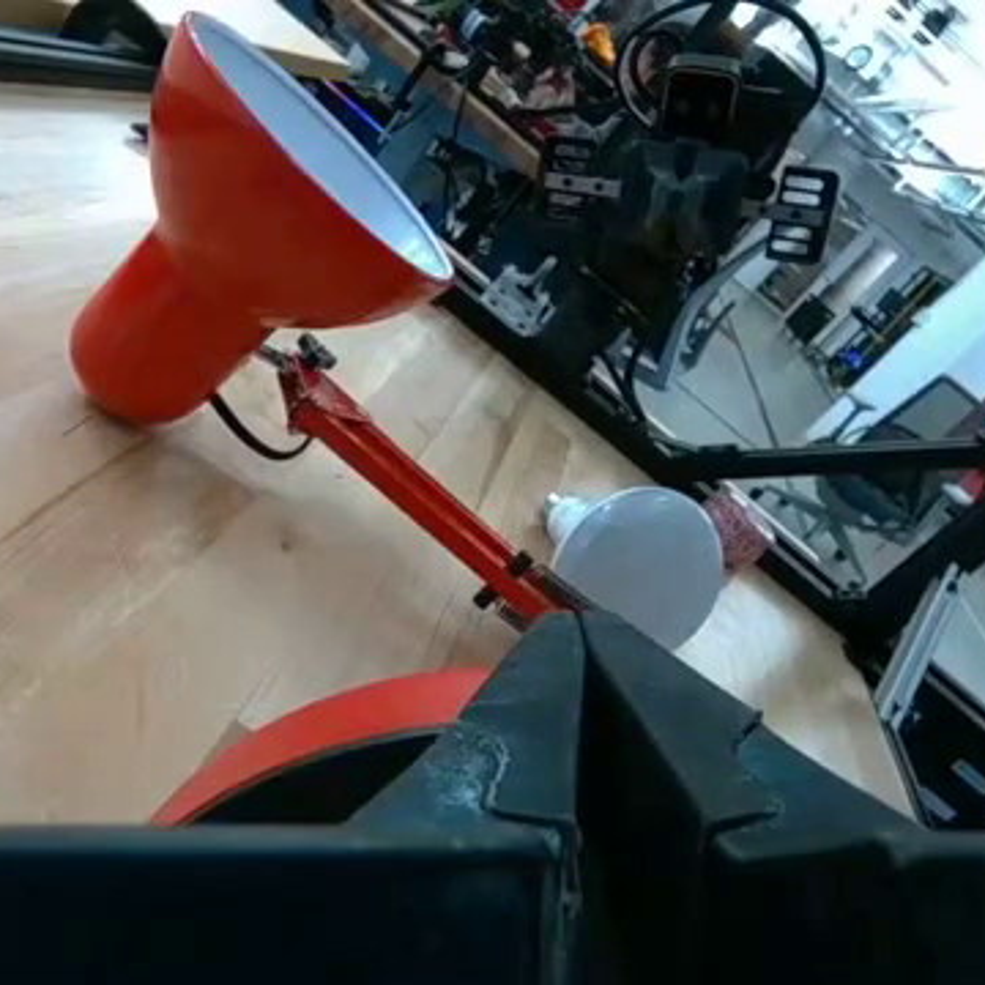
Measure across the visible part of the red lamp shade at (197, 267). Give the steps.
Actual span ≈ 13.5 cm
Edge pixels: (83, 382), (337, 129)
Span in pixels = sqrt((337 - 83)^2 + (382 - 129)^2) = 359 px
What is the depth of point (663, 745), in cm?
7.1
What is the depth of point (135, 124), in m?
0.58
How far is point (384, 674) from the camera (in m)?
0.34
